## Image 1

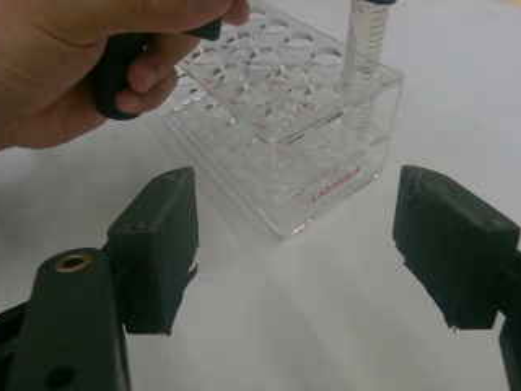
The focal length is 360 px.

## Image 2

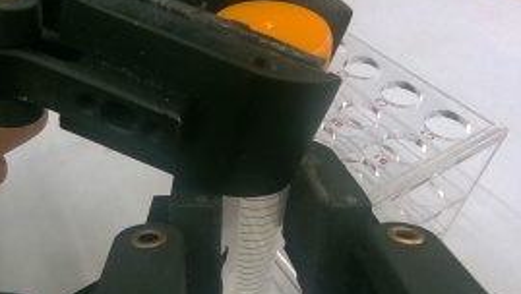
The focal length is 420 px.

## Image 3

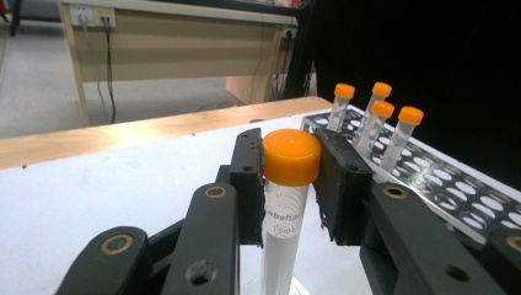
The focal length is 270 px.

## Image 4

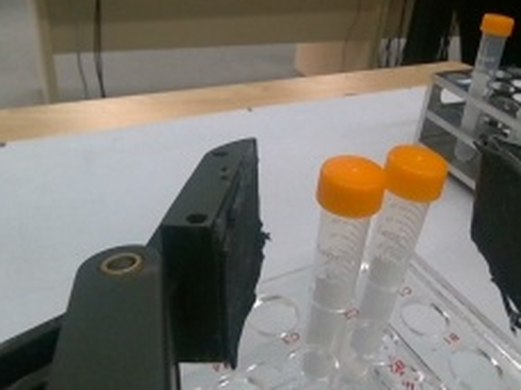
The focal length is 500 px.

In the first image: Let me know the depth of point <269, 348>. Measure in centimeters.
about 16 centimetres

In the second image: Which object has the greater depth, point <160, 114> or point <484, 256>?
point <484, 256>

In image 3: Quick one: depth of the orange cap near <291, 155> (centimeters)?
about 8 centimetres

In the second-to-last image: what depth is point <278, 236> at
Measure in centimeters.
about 10 centimetres

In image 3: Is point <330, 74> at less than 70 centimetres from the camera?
nope

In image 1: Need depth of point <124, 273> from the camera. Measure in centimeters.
about 7 centimetres

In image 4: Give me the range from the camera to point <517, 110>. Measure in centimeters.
about 33 centimetres

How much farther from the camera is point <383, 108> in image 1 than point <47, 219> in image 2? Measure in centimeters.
5 centimetres

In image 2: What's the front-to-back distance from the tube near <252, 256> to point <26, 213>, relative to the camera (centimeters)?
about 12 centimetres

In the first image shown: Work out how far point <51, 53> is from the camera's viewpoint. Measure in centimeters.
about 13 centimetres

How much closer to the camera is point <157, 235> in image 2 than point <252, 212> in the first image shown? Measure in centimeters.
14 centimetres

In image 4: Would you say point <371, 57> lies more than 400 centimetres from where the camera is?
nope

